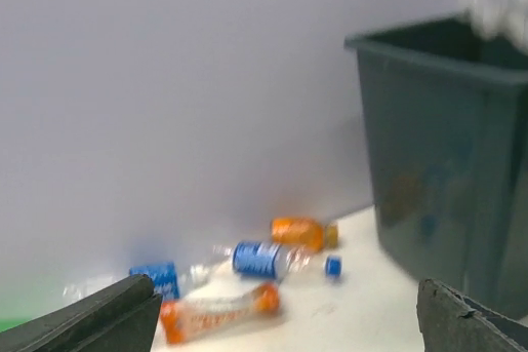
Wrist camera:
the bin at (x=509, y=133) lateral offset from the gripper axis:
Right by 19.4 cm.
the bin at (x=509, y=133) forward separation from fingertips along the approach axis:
24.9 cm.
